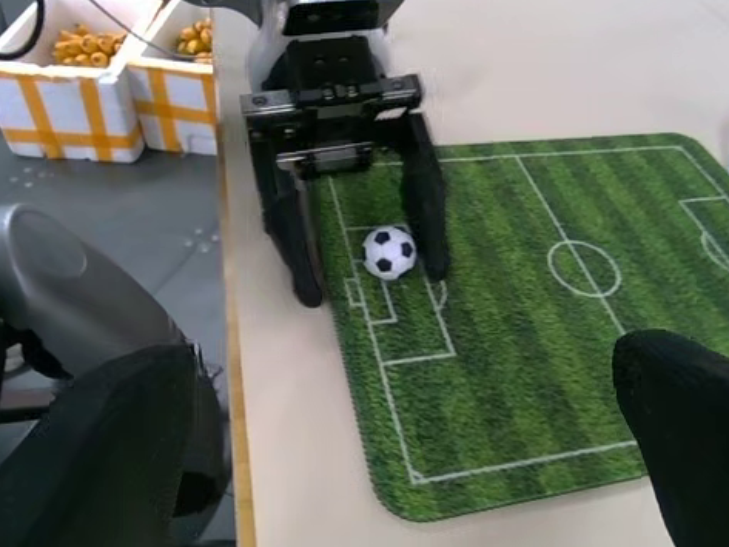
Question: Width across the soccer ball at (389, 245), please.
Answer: 2.2 centimetres

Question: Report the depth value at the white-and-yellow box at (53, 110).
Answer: 149.5 centimetres

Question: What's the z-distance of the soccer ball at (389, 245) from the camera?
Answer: 26.0 centimetres

